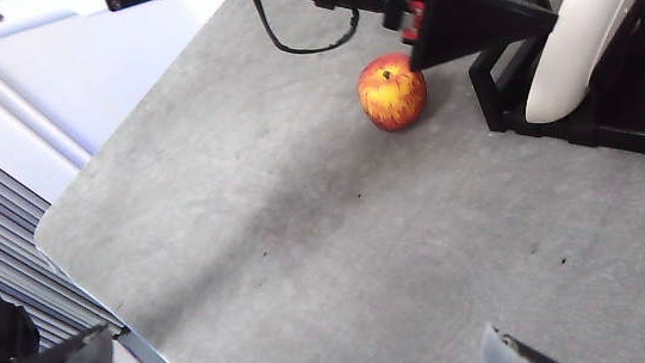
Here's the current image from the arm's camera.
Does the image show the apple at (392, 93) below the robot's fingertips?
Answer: No.
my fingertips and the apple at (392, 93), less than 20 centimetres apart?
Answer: No.
